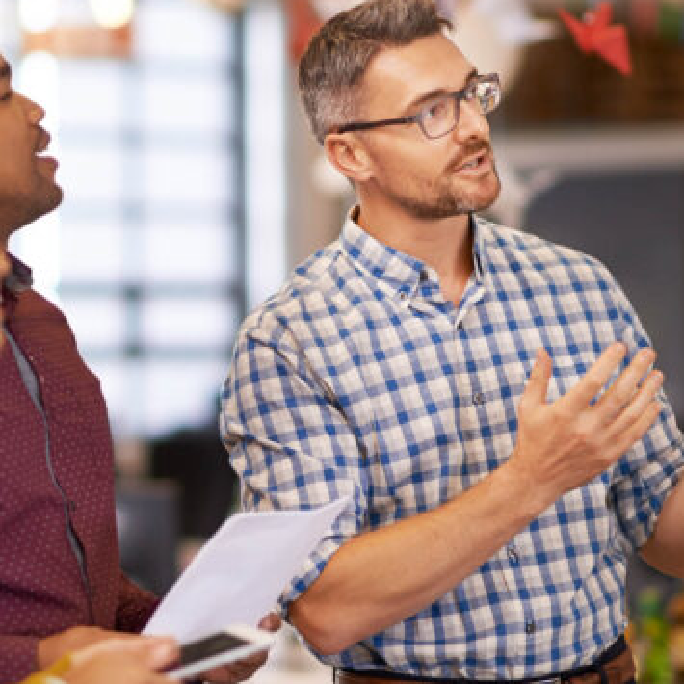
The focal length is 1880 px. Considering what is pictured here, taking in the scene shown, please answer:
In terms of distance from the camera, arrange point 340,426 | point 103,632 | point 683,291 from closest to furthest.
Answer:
point 103,632
point 340,426
point 683,291

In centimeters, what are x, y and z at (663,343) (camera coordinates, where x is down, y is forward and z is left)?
(1, 1021, -175)

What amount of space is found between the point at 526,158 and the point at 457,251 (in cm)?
784

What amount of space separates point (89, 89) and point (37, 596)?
8.42m

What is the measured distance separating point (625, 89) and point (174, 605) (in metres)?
8.40

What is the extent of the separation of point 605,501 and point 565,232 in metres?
7.91

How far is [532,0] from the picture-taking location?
9466 millimetres

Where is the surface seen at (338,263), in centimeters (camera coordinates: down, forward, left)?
(-11, 254, 1)

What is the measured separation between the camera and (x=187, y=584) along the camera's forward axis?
196cm

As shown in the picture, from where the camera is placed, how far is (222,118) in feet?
34.7

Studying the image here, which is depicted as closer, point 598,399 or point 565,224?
point 598,399

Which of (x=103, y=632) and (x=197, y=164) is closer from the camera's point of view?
(x=103, y=632)

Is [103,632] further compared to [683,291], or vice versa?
[683,291]

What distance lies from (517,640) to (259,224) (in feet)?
27.4

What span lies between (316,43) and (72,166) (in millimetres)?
7912

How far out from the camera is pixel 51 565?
7.09ft

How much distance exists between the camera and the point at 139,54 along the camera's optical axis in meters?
10.4

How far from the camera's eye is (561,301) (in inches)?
100

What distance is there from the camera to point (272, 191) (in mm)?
10595

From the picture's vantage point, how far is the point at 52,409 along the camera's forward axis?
2261 mm

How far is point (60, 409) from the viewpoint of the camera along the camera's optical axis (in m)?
2.27

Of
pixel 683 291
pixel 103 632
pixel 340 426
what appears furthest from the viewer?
pixel 683 291

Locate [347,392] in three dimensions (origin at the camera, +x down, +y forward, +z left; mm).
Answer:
(64, 2414, -7)
